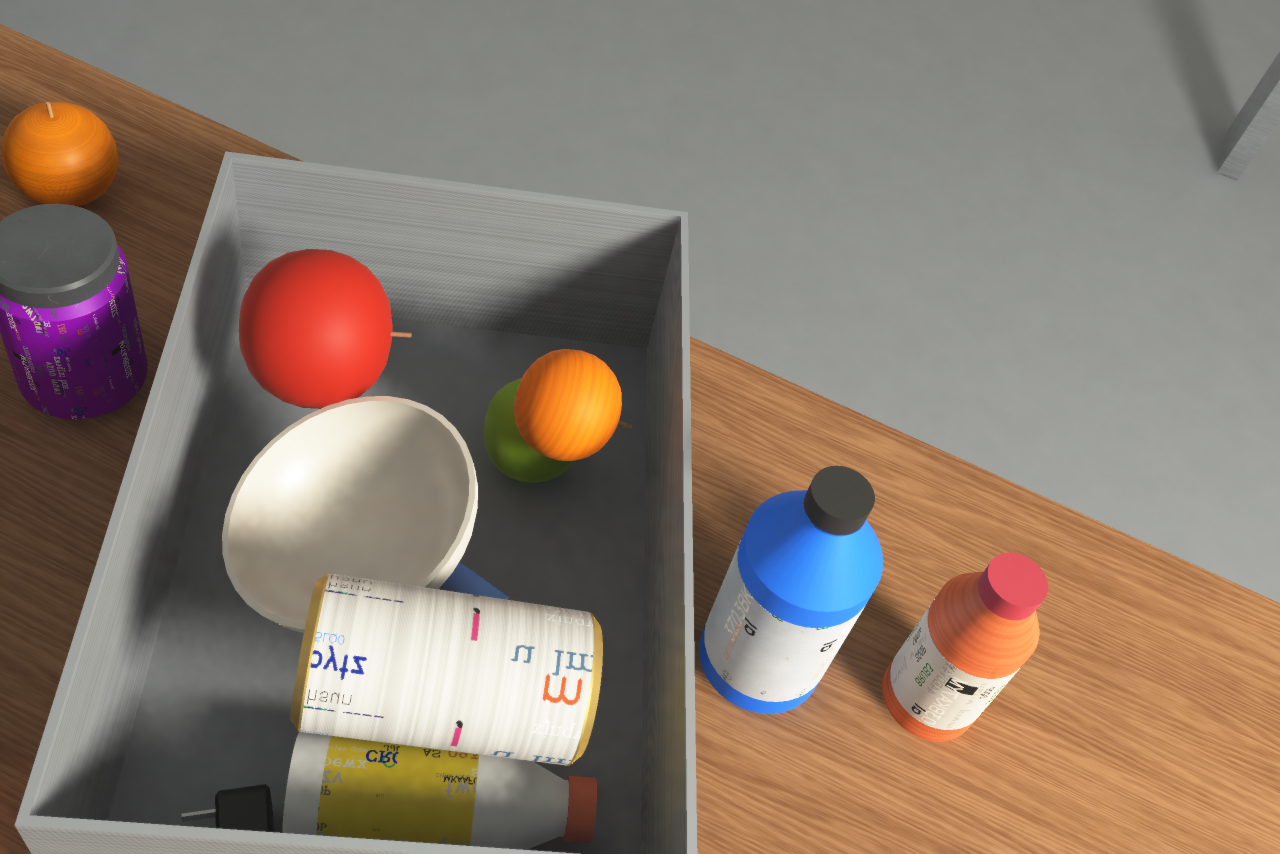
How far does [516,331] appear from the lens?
826 millimetres

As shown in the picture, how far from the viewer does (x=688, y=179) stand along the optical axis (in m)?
2.24

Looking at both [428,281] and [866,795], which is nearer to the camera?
[866,795]

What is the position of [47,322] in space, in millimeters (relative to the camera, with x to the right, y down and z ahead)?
(-304, -54, 667)

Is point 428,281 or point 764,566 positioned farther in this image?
point 428,281

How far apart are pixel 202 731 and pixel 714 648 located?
0.26 metres

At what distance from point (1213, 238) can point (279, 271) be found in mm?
2156

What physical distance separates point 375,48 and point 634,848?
1956 millimetres

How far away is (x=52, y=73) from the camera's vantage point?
90.5cm

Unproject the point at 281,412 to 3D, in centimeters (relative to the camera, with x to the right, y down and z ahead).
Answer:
(-21.0, -0.8, 76.0)

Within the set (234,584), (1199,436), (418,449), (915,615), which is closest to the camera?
(234,584)

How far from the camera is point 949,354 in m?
2.09

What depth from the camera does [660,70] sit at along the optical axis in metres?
2.42

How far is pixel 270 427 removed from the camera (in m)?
0.75

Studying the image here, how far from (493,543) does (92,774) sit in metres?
0.24

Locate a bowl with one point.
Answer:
(350,505)

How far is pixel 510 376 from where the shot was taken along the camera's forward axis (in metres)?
0.81

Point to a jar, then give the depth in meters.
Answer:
(68, 312), 0.669 meters

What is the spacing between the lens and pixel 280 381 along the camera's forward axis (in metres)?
0.63
